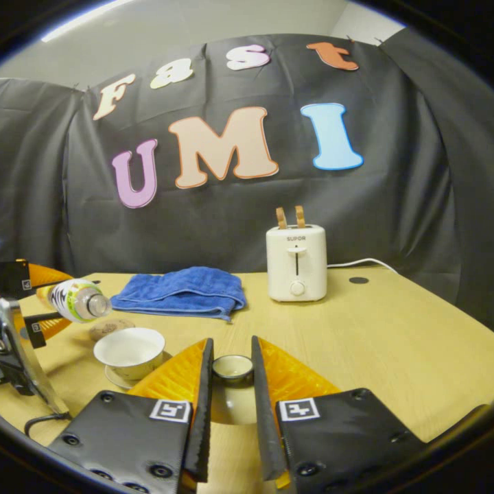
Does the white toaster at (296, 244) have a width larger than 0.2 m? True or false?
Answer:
False.
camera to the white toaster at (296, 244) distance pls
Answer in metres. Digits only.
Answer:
0.416
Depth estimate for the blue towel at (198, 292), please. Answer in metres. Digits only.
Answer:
0.454
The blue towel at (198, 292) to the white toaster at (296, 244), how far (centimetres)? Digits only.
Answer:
23.1
